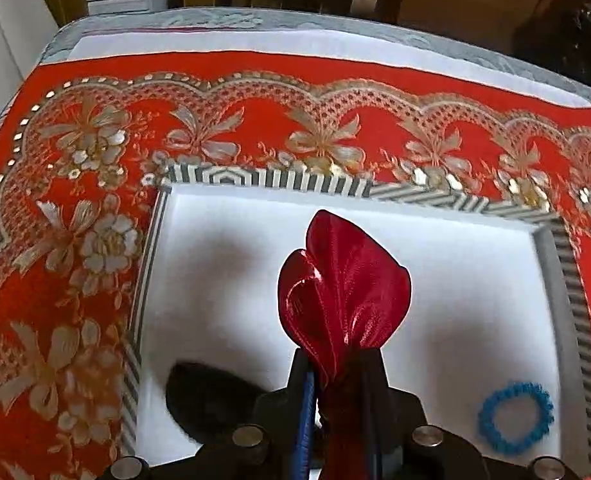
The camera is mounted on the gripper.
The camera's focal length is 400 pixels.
The camera is separated from the spot at pixel (365, 173) by 33.2 centimetres.
From the spot at pixel (527, 196) to the spot at pixel (171, 76) it is 38.1 centimetres.
The additional distance from the camera to the spot at pixel (527, 196), beyond the spot at pixel (384, 198), is 5.5 centimetres.
Depth comparison of the spot at pixel (397, 235) and the spot at pixel (171, 76): the farther is the spot at pixel (171, 76).
Comparing how far the spot at pixel (202, 375) and the spot at pixel (105, 279) are from the camera, the farther is the spot at pixel (105, 279).
The distance from the spot at pixel (397, 235) to the spot at pixel (365, 173) is 6.6 centimetres.
